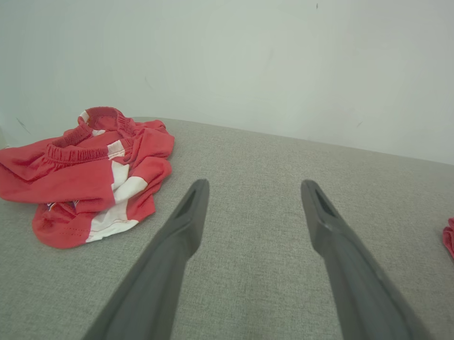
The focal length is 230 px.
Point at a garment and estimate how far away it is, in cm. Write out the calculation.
Position in the image: (91, 173)
Edge pixels: (33, 203), (173, 139)
Size in pixels = sqrt((173 - 33)^2 + (203 - 139)^2) = 154 px
Physical size ≈ 17.5 cm
Depth = focal length * physical size / size in pixels = 230 * 17.5 / 154 = 26.1 cm
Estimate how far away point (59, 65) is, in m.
0.598
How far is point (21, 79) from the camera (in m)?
0.624
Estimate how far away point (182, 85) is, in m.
0.597
